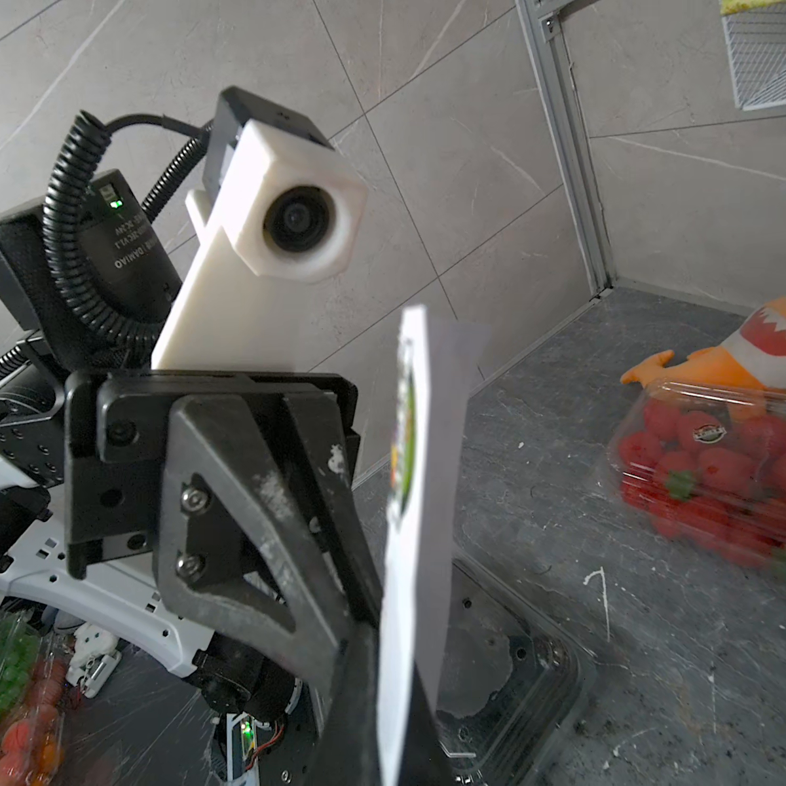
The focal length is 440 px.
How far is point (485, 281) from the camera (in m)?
0.771
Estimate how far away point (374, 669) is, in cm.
7.8
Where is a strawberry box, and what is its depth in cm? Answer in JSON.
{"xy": [752, 476], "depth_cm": 37.7}
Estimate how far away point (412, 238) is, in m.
0.700
